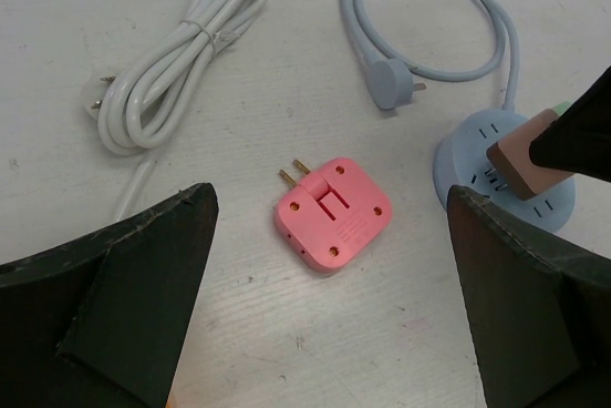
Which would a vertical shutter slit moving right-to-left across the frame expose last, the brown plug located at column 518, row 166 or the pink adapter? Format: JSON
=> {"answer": "the pink adapter"}
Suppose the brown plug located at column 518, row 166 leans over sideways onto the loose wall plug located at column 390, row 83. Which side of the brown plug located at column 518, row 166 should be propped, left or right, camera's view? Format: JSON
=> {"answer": "left"}
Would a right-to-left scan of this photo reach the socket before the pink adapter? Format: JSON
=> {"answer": "yes"}
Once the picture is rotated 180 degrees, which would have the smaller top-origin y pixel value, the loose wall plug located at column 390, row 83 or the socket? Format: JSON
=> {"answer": "the socket"}
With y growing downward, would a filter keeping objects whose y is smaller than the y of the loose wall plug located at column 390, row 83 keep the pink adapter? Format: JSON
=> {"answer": "no"}
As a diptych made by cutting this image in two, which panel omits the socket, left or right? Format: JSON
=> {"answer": "left"}
